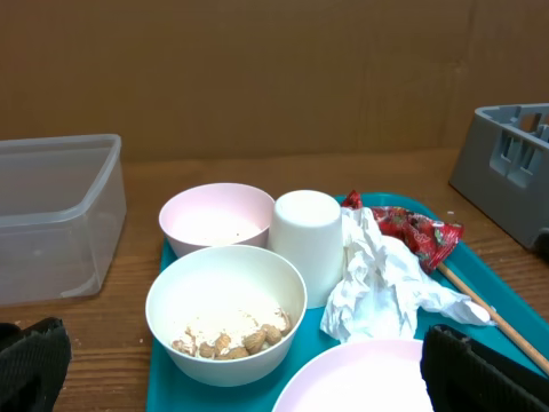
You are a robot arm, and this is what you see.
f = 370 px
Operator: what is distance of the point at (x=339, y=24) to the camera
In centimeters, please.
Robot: 53.1 centimeters
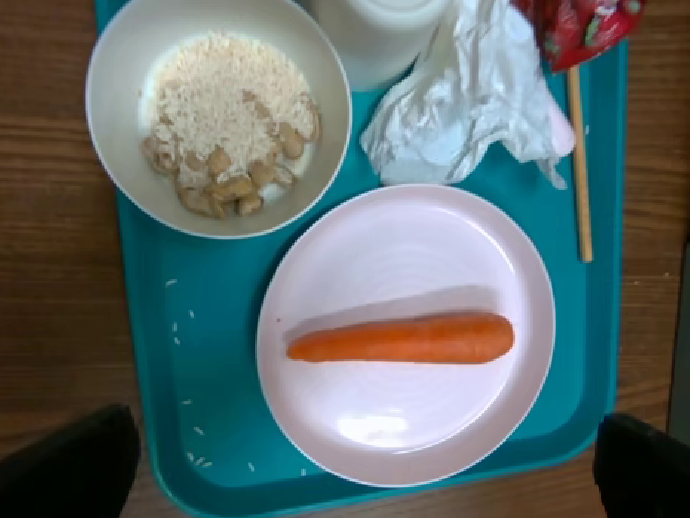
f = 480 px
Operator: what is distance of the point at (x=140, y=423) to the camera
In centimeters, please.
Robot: 28.5 centimeters
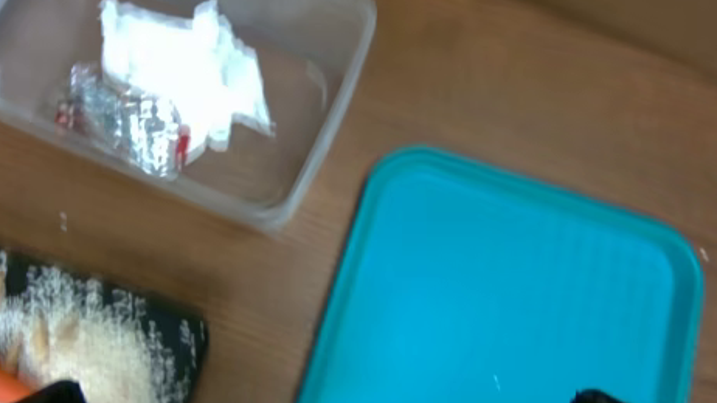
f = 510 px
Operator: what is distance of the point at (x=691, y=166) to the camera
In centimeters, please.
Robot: 49.3 centimeters
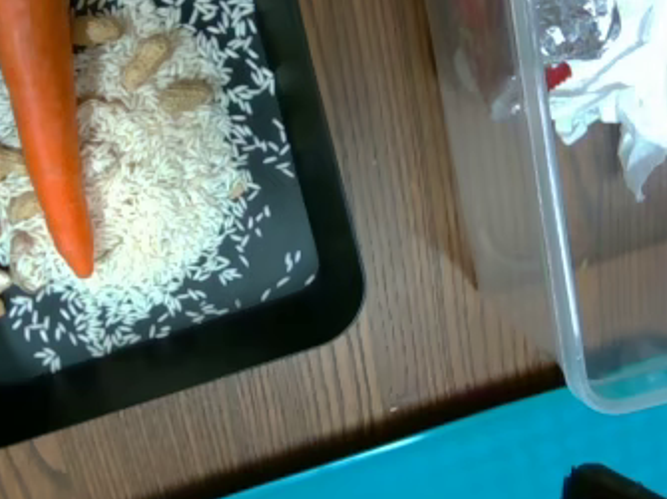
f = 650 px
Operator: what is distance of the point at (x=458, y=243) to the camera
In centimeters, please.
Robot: 32.6 centimeters
